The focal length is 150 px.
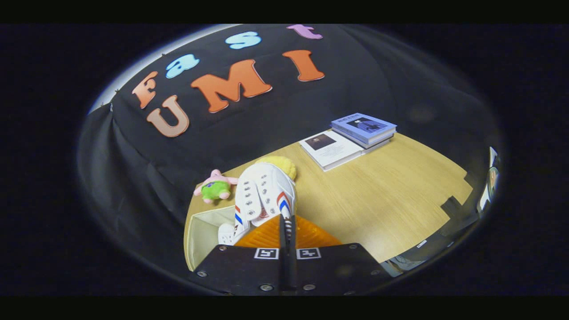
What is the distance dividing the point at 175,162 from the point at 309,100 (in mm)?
1000

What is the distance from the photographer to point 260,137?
83.8 centimetres

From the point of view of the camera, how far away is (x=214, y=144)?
0.802 meters

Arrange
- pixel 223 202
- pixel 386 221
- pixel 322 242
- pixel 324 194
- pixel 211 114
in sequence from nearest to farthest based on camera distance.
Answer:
pixel 322 242 < pixel 386 221 < pixel 324 194 < pixel 223 202 < pixel 211 114

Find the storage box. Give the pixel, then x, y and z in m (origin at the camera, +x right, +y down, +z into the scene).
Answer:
[198,231], at (-0.228, 0.190, 0.281)

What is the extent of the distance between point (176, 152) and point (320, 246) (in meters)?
1.038

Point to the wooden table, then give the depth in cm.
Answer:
(391,200), 29.0 cm

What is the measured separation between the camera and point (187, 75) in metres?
0.505

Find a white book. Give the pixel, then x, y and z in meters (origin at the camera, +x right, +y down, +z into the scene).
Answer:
(331, 149), at (0.164, -0.074, 0.542)

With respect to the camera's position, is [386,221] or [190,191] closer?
[386,221]

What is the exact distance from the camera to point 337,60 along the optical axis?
616 millimetres

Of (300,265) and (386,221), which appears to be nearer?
(300,265)

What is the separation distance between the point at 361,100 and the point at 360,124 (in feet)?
1.482

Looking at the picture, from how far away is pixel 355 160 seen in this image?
1.549 ft

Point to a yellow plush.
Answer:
[281, 165]

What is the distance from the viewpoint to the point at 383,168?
15.24 inches

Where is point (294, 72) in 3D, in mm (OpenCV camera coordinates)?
(29, -590, 643)

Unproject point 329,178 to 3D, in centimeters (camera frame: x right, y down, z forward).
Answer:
(13.0, 4.8, 44.9)

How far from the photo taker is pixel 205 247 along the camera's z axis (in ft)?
0.871

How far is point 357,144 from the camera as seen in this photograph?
50.3 cm

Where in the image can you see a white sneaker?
[265,193]

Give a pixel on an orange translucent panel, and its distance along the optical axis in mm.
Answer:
(266, 236), 99 mm

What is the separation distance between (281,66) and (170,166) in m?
1.034
